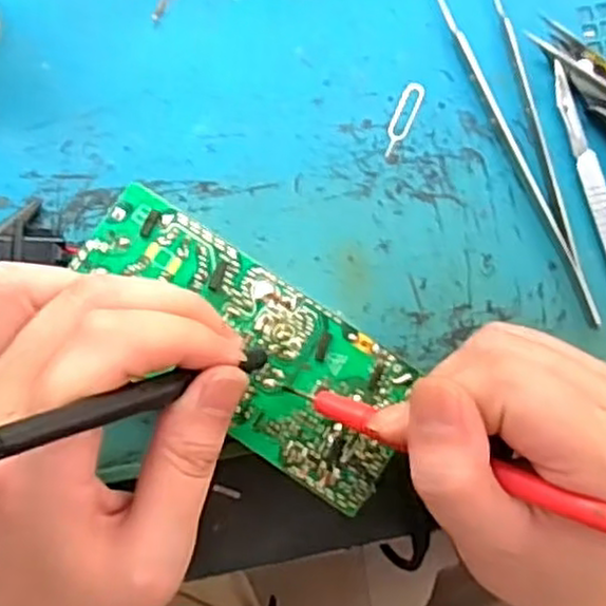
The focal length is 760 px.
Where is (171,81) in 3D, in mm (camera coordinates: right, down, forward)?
(-53, -90, 313)

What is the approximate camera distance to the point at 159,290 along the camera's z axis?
0.230 meters

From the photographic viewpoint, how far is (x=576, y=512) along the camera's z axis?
207 millimetres

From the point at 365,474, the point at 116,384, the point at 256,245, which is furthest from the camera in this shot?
the point at 256,245

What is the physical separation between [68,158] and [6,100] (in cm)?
3.5

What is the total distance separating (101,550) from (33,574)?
1.9 centimetres

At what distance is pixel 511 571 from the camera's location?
227 mm

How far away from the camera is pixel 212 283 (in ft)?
0.906

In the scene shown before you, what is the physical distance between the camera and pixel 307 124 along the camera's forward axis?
31.0cm

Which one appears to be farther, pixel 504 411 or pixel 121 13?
pixel 121 13

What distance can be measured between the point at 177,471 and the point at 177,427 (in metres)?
0.013

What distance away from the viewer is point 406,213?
30.5 cm

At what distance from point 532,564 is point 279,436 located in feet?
0.305

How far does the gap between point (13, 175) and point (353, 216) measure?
5.32 inches

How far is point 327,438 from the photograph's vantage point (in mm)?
269

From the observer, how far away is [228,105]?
0.312 metres

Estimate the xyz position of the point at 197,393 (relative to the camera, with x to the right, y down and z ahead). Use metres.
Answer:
(-0.030, 0.026, 0.220)

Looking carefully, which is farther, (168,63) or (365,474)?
(168,63)

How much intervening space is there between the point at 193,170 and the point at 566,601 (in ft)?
0.675

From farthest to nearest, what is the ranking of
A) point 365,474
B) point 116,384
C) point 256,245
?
1. point 256,245
2. point 365,474
3. point 116,384

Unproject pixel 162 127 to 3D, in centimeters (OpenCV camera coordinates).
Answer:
(-5.7, -7.1, 31.0)

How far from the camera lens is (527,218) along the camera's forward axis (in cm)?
30.4
